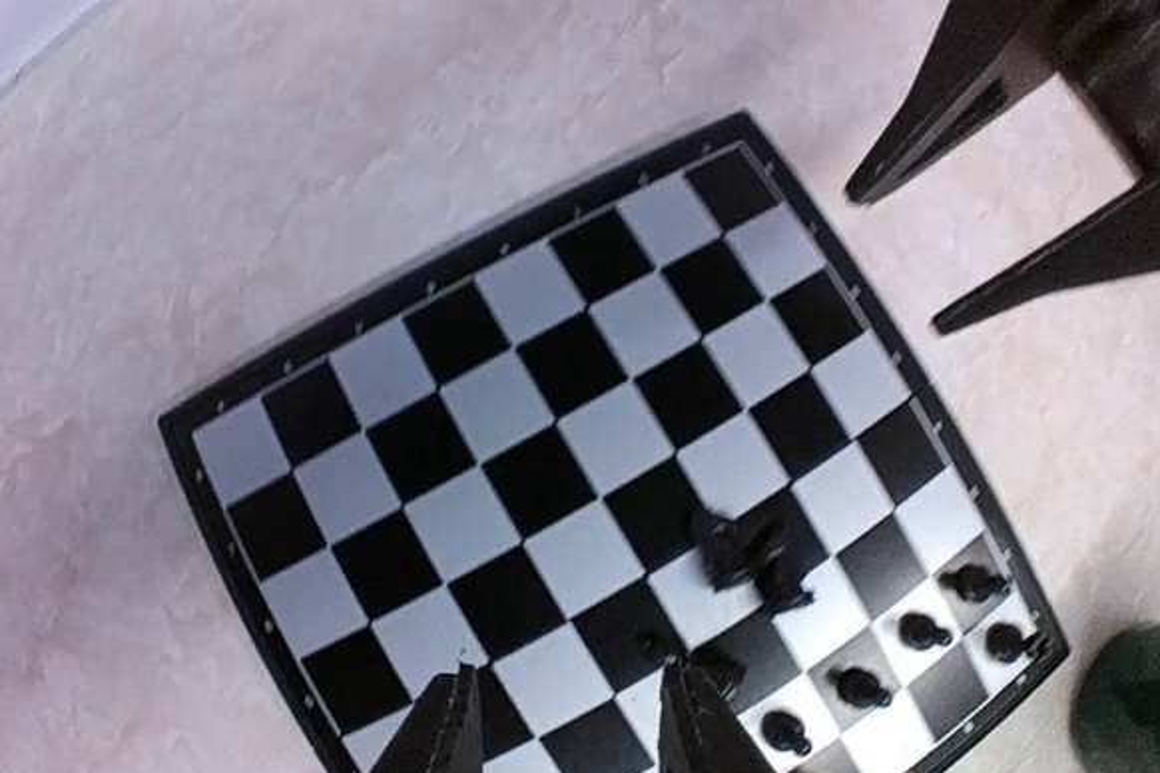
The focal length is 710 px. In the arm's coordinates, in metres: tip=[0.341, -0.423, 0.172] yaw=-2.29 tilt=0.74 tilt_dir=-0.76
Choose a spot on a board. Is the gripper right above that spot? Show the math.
Board: pixel (463, 471)
Where the gripper would land: (555, 613)
Gap right in the picture ≈ -0.032 m
Gap up in the picture ≈ 0.052 m
Picture right, in the arm's axes = (cos(yaw), sin(yaw)) = (cos(-2.29), sin(-2.29)) = (-0.659, -0.752)
Picture up, in the arm's axes = (-sin(yaw), cos(yaw)) = (0.752, -0.659)
Move = gap right × picture right + gap up × picture up = -0.032 × (-0.659, -0.752) + 0.052 × (0.752, -0.659) = (0.060, -0.010) m
Target = tip + move = (0.341, -0.423) + (0.060, -0.010) = (0.401, -0.433) m
Length of the move = √(0.060² + (-0.010)²) = 0.061 m
Lined up (within 0.02 m)? 0.061 ≥ 0.02, so no
